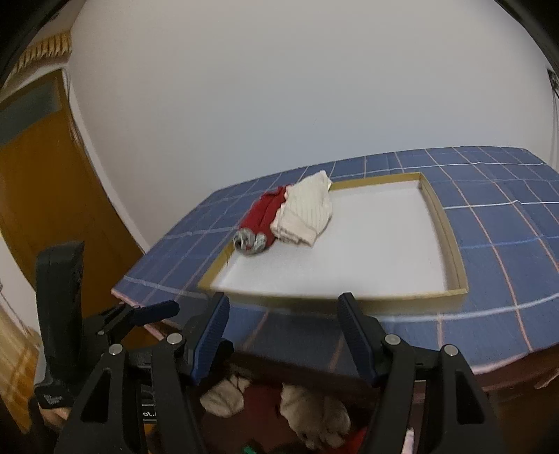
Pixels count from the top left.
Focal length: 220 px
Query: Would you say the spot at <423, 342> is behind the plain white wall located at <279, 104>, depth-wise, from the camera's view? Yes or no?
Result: No.
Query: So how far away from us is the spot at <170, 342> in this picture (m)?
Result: Around 0.068 meters.
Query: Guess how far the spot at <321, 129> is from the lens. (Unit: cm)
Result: Around 50.7 centimeters.
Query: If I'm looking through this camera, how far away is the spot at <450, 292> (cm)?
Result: Around 13.3 centimeters.
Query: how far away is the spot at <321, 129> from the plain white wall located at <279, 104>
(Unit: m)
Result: Around 0.130 meters.
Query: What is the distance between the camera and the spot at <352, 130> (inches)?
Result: Around 18.9 inches.
